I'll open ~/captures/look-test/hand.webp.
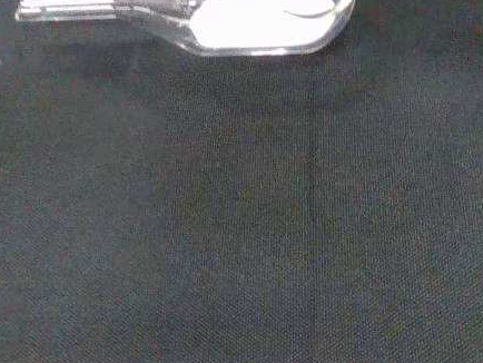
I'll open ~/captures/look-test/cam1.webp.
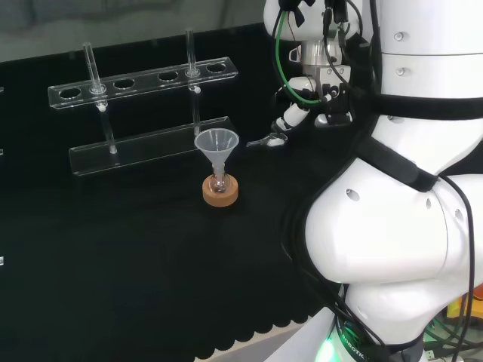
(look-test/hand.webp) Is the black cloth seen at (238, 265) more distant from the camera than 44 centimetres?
no
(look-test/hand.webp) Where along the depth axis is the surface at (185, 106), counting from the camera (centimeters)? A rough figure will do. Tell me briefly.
The camera is 20 centimetres from the surface at (185, 106).
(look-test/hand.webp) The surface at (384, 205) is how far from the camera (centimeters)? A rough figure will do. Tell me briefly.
It's roughly 18 centimetres from the lens.
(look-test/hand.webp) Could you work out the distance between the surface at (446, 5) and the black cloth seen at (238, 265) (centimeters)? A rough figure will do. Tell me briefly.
The distance is about 10 centimetres.
